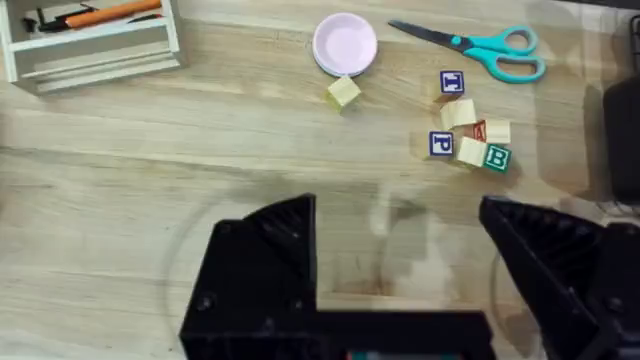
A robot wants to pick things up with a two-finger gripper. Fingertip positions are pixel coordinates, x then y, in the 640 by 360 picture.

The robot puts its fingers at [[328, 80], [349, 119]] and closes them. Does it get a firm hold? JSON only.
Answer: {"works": true}

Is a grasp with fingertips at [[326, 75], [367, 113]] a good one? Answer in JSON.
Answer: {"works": true}

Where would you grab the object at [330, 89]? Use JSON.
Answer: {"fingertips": [[315, 98], [366, 98]]}

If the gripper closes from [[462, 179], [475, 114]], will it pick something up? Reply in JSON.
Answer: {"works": true}

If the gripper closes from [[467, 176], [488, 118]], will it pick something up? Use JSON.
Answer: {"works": true}

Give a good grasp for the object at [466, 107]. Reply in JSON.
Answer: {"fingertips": [[465, 178], [477, 115]]}

